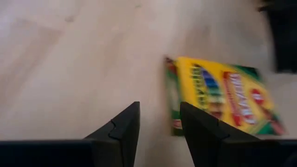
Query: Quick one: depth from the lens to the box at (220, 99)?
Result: Looks like 5.1 in.
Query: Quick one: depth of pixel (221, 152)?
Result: Looks like 2.3 in.
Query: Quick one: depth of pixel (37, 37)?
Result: Looks like 4.6 in.
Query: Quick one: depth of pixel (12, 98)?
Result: Looks like 3.8 in.
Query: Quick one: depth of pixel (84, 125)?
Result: Looks like 3.9 in.
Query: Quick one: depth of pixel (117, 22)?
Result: Looks like 5.9 in.
